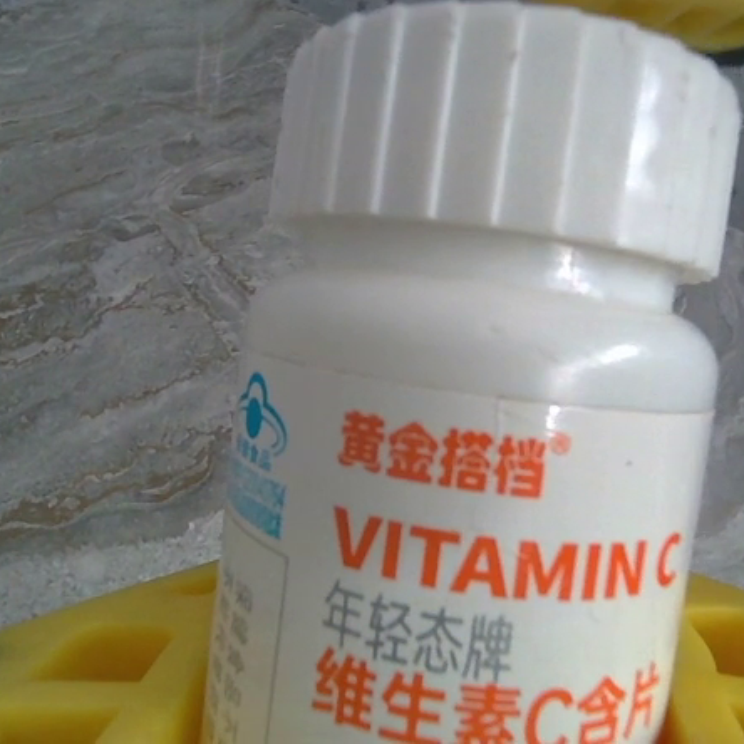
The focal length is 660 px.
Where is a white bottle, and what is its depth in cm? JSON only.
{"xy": [476, 401], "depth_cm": 4.3}
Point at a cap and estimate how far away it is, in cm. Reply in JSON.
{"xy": [558, 123], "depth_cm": 4.4}
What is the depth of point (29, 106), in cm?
41.2
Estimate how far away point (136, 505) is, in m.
0.271
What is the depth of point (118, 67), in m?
0.464
